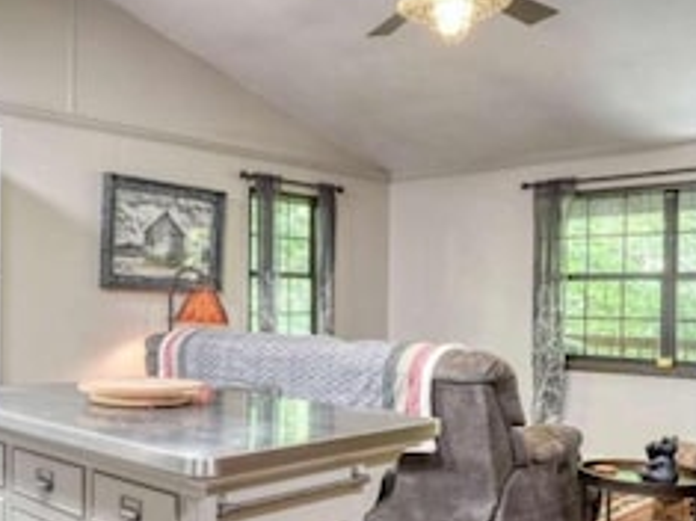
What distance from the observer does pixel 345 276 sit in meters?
7.33

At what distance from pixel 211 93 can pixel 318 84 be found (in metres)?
0.79

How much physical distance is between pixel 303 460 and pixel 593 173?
17.4ft

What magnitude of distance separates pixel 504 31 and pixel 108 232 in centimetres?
275

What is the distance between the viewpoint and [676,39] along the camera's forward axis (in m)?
5.19

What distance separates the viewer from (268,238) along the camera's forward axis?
656 centimetres

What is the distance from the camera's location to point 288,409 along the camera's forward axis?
7.97 ft

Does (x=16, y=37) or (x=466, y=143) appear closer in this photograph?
(x=16, y=37)

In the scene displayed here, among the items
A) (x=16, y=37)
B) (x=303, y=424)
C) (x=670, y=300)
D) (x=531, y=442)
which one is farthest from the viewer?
(x=670, y=300)

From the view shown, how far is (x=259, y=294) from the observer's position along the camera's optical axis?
650 cm

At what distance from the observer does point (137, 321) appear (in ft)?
18.5

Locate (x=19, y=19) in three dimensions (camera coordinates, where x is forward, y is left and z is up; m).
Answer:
(4.93, 2.01, 1.47)

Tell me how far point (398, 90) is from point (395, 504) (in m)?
3.32

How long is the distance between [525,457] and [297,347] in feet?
3.65

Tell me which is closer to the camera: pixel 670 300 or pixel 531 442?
pixel 531 442

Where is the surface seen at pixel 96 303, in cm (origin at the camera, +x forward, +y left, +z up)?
(537, 168, -29)

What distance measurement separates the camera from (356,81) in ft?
20.5

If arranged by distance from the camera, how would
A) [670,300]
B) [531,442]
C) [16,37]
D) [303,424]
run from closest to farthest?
[303,424] < [531,442] < [16,37] < [670,300]

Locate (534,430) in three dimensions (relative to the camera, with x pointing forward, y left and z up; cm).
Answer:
(399, -80, -78)

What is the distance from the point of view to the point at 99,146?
17.8 ft

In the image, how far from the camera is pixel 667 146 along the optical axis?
645 centimetres

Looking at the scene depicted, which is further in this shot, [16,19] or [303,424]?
[16,19]

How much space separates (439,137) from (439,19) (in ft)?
11.7
